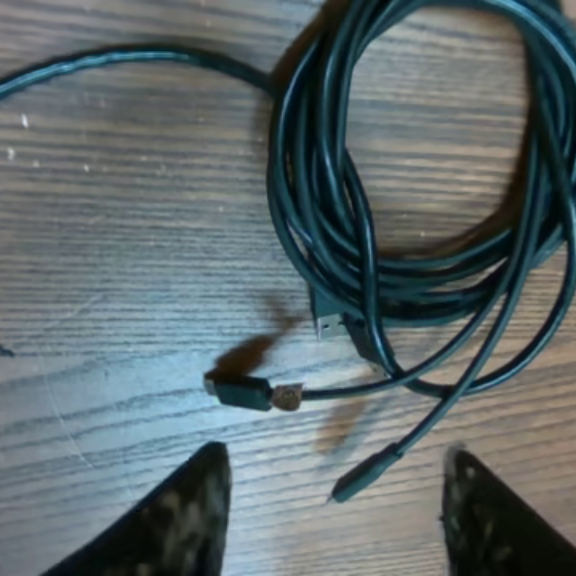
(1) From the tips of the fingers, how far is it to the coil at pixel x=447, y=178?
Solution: Looks like 0.117 metres.
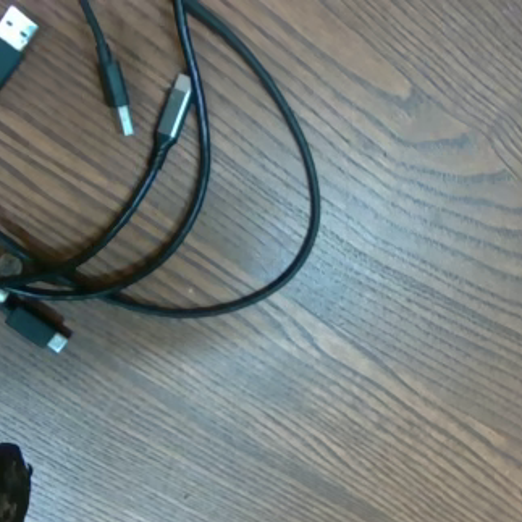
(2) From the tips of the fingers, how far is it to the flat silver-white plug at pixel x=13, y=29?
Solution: Looks like 0.216 metres.
